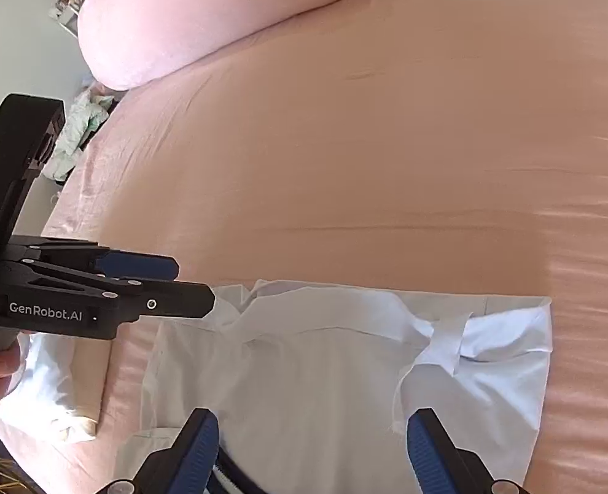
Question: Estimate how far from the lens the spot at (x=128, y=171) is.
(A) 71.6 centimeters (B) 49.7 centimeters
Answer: A

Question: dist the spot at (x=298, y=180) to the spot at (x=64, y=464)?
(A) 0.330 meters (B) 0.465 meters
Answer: B

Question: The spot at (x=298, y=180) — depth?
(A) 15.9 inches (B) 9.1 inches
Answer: A

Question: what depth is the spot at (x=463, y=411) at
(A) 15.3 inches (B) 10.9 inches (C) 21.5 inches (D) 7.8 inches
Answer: D

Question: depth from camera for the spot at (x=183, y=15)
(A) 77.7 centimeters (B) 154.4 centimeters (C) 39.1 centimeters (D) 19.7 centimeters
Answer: A

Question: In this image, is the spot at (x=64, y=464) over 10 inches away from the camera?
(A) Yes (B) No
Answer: A

